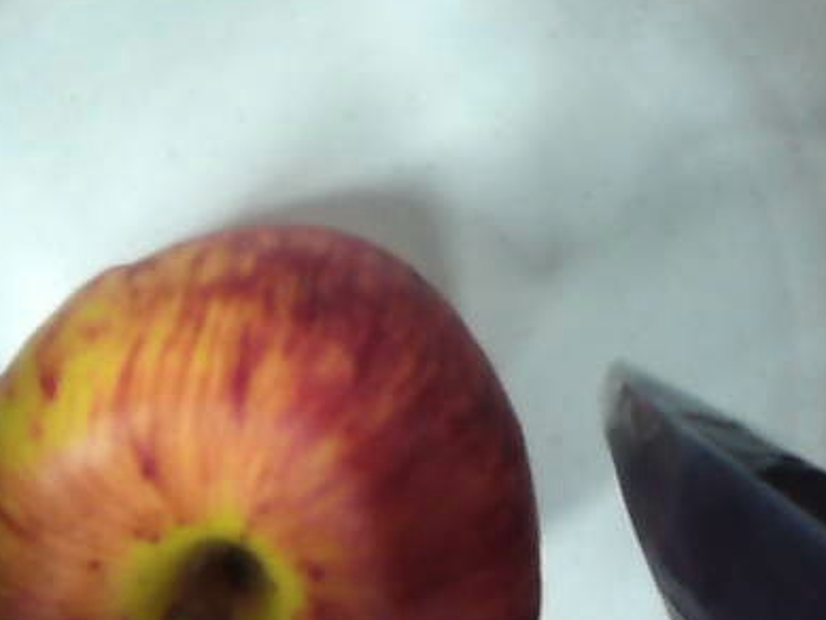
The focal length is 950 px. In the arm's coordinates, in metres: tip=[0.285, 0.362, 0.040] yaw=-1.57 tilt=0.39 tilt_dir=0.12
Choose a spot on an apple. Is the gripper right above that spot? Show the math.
Apple: at (247, 466)
Going straight down, the gripper lands at: (307, 390)
Gap right in the picture ≈ -0.004 m
Gap up in the picture ≈ 0.000 m
Picture right, in the arm's axes = (cos(yaw), sin(yaw)) = (cos(-1.57), sin(-1.57)) = (0.001, -1.000)
Picture up, in the arm's axes = (-sin(yaw), cos(yaw)) = (1.000, 0.001)
Move = gap right * picture right + gap up * picture up = -0.004 * (0.001, -1.000) + 0.000 * (1.000, 0.001) = (0.000, 0.004) m
New position = tip + move = (0.285, 0.362) + (0.000, 0.004) = (0.285, 0.366) m
Length of the move = sqrt(0.000^2 + 0.004^2) = 0.004 m
Lined up (within 0.02 m)? 0.004 < 0.02, so yes
